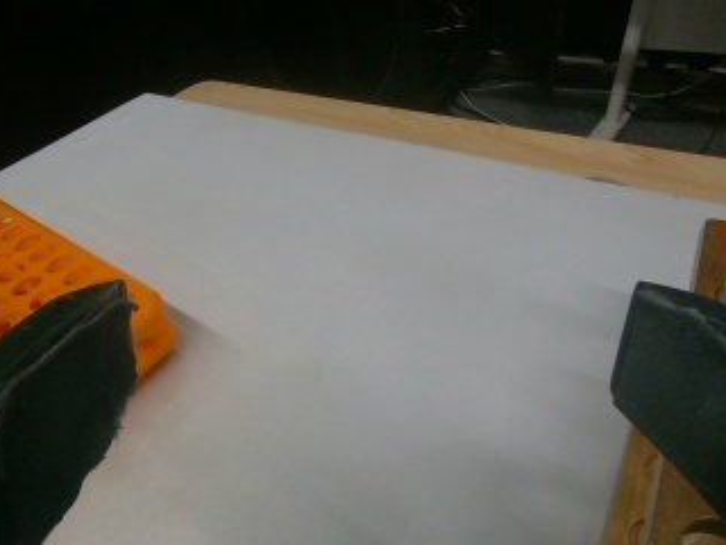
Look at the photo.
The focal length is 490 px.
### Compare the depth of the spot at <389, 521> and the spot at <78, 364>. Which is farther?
the spot at <389, 521>

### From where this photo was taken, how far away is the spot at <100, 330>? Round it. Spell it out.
seven centimetres

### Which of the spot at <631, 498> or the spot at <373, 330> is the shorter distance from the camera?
the spot at <631, 498>

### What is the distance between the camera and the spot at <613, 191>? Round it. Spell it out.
thirty-seven centimetres

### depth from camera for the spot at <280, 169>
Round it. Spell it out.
forty-four centimetres

